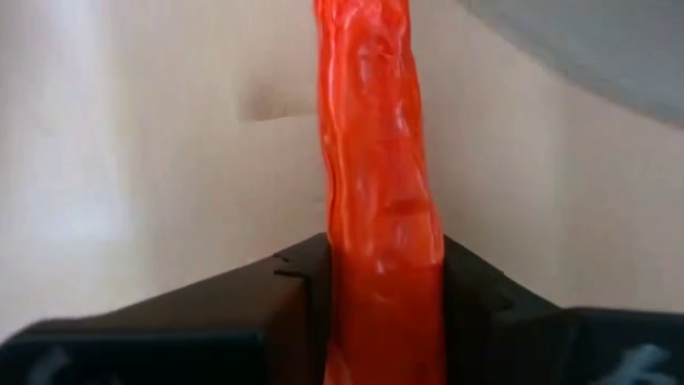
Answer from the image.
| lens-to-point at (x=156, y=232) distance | 12.5 cm |
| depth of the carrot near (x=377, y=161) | 8.3 cm |
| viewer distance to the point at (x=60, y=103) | 12.9 cm |
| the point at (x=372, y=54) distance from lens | 8.4 cm |
